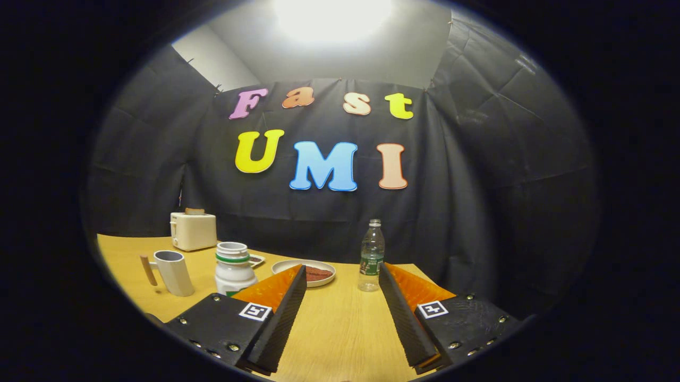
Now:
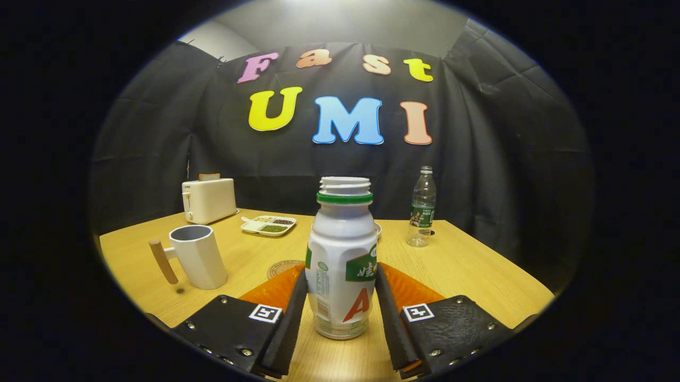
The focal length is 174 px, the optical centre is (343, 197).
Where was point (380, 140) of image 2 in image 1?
[353, 186]
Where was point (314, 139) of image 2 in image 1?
[291, 185]
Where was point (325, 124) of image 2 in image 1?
[302, 170]
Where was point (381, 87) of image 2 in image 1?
[359, 129]
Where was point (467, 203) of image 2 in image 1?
[442, 244]
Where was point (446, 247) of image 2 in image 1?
hidden
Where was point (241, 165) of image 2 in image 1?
[226, 203]
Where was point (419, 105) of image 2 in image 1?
[396, 147]
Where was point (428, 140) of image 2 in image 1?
[403, 184]
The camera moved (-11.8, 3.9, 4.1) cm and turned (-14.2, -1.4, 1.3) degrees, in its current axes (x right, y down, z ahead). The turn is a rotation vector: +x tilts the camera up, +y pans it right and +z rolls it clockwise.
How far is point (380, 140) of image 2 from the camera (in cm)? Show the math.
Same point in image 1: (353, 186)
Lens distortion: too large to triangulate
Depth ~ 81.8 cm
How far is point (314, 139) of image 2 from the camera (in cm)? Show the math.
Same point in image 1: (291, 185)
Lens distortion: too large to triangulate
Depth ~ 83.7 cm
